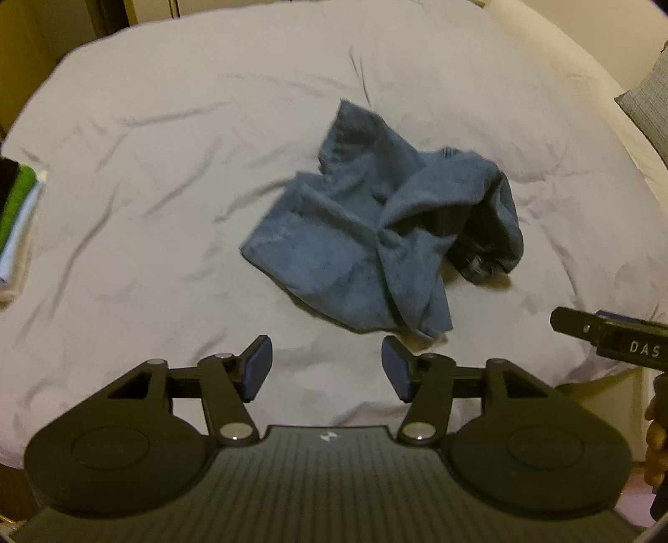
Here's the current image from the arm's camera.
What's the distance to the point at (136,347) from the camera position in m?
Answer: about 0.322 meters
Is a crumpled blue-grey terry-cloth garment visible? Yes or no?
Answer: yes
